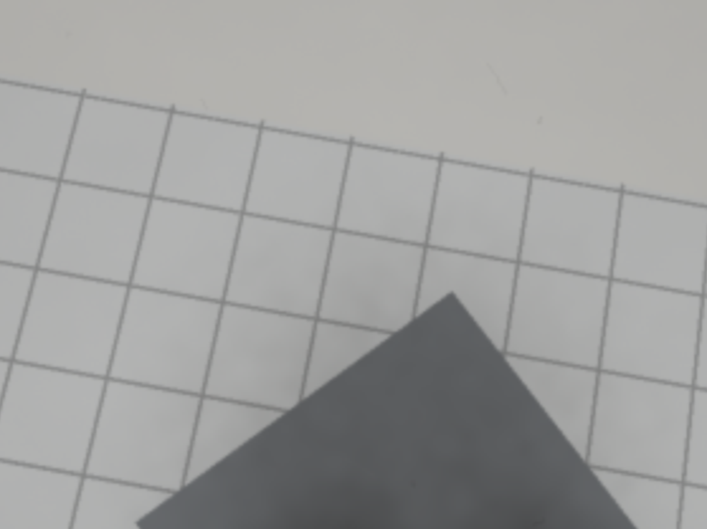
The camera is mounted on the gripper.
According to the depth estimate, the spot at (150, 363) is 10.2 inches from the camera.
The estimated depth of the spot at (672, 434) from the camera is 10.0 inches.
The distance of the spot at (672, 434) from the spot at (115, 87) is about 7.1 inches.
